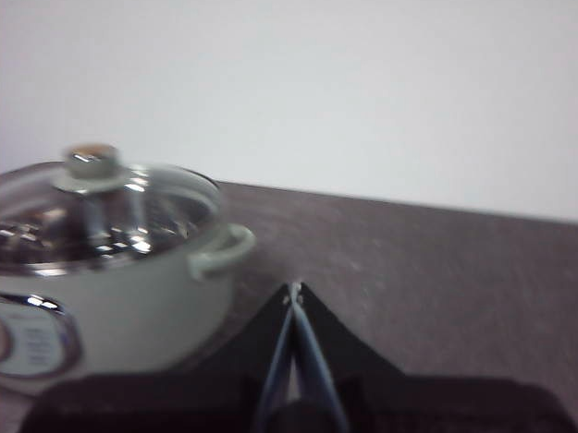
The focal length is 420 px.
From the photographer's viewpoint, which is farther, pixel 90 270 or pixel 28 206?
pixel 28 206

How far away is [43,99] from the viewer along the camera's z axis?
37.75 inches

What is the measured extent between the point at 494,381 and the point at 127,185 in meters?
0.39

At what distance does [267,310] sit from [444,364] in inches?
13.90

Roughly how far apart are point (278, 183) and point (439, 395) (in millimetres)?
821

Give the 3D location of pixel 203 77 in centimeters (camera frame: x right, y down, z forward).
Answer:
(-16.9, -27.7, 83.0)

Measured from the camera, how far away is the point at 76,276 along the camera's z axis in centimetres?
30.2

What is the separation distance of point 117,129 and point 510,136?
0.79m

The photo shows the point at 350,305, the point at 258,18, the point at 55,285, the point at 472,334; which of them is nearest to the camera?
the point at 55,285

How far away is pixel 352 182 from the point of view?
820mm

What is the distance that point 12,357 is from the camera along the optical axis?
31.2 cm

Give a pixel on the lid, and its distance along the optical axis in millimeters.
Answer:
(103, 210), 397 millimeters

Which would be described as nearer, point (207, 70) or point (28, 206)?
point (28, 206)

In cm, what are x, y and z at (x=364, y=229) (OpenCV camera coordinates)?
(12.5, 2.1, 68.4)

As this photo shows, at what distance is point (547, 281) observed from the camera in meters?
0.54

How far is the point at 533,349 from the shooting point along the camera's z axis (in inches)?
16.65

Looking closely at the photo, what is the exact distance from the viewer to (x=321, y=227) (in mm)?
692

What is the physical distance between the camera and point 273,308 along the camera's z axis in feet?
0.36
